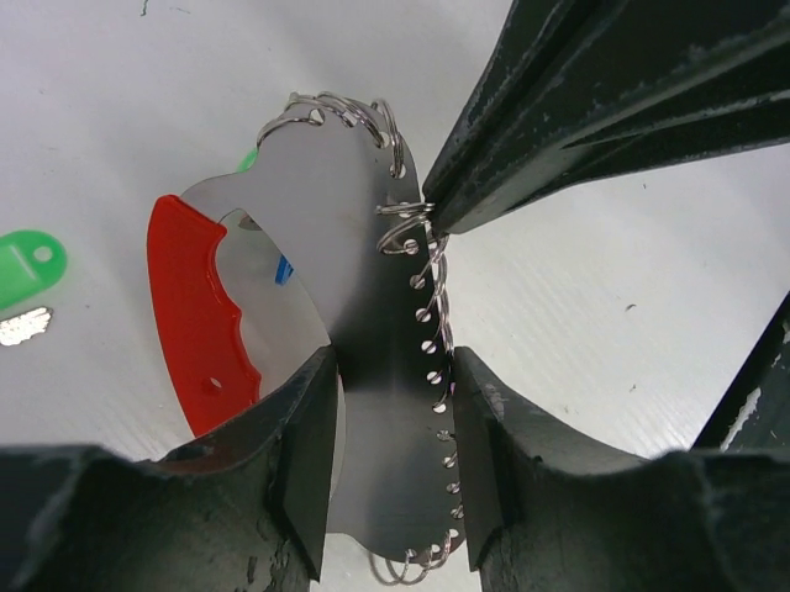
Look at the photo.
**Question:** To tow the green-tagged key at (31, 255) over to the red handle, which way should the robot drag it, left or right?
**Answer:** right

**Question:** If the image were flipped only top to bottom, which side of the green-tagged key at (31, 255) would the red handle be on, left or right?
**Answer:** right

